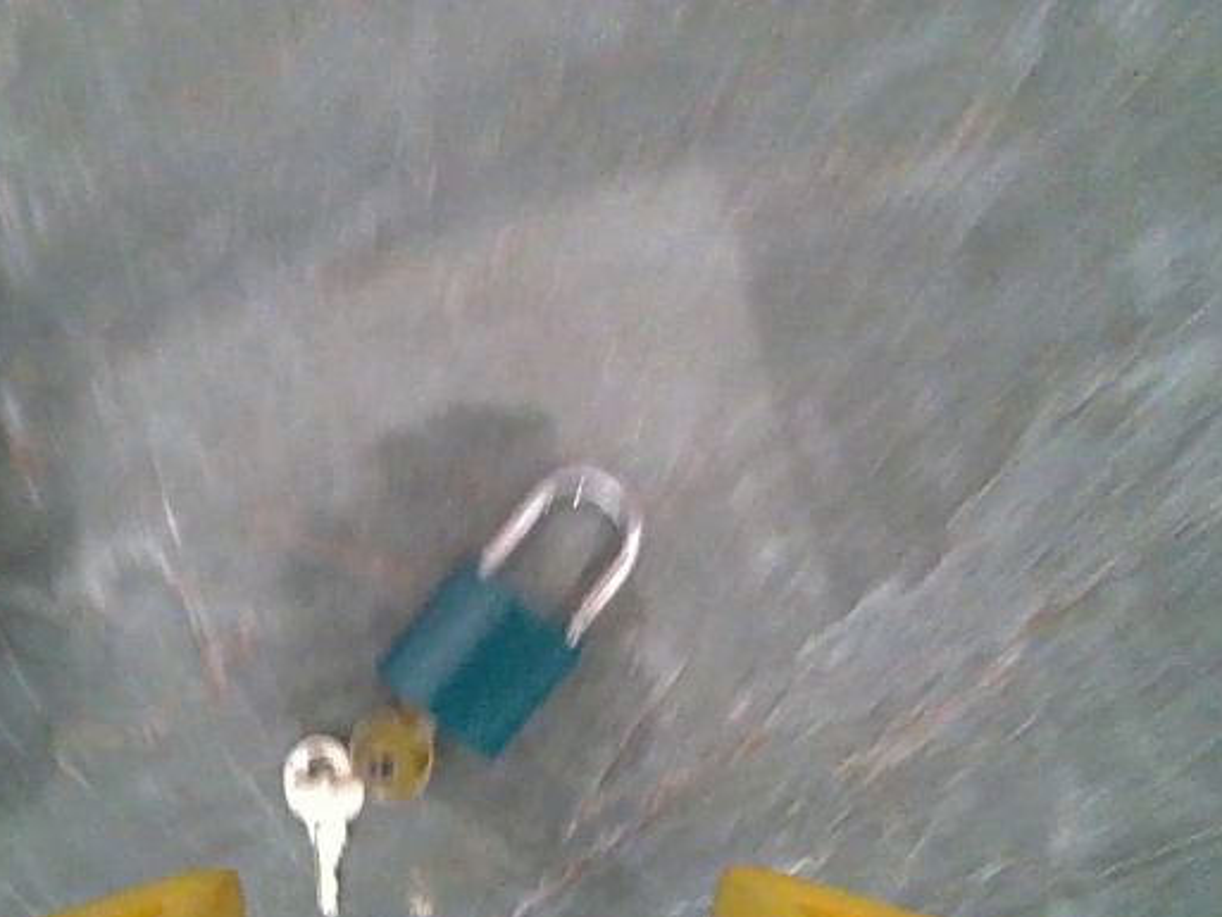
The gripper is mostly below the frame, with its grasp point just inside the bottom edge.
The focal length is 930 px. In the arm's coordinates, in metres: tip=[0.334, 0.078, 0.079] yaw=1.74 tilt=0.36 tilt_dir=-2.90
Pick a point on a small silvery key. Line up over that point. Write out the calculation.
Small silvery key: pixel (322, 808)
Going straight down, the gripper lands at: (488, 750)
Error right in the picture ≈ -0.028 m
Error up in the picture ≈ -0.012 m
Picture right, in the arm's axes = (cos(yaw), sin(yaw)) = (cos(1.74), sin(1.74)) = (-0.168, 0.986)
Picture up, in the arm's axes = (-sin(yaw), cos(yaw)) = (-0.986, -0.168)
Move = error right * picture right + error up * picture up = -0.028 * (-0.168, 0.986) + (-0.012) * (-0.986, -0.168) = (0.017, -0.026) m
Target = tip + move = (0.334, 0.078) + (0.017, -0.026) = (0.351, 0.052) m
Distance to move = sqrt(0.017^2 + (-0.026)^2) = 0.031 m
Already lined up (within 0.02 m)? 0.031 >= 0.02, so no
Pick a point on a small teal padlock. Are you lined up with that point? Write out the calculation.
Small teal padlock: pixel (489, 658)
Going straight down, the gripper lands at: (488, 750)
Error right in the picture ≈ 0.000 m
Error up in the picture ≈ 0.015 m
Picture right, in the arm's axes = (cos(yaw), sin(yaw)) = (cos(1.74), sin(1.74)) = (-0.168, 0.986)
Picture up, in the arm's axes = (-sin(yaw), cos(yaw)) = (-0.986, -0.168)
Move = error right * picture right + error up * picture up = 0.000 * (-0.168, 0.986) + 0.015 * (-0.986, -0.168) = (-0.015, -0.003) m
Target = tip + move = (0.334, 0.078) + (-0.015, -0.003) = (0.319, 0.075) m
Distance to move = sqrt((-0.015)^2 + (-0.003)^2) = 0.015 m
Lined up (within 0.02 m)? 0.015 < 0.02, so yes
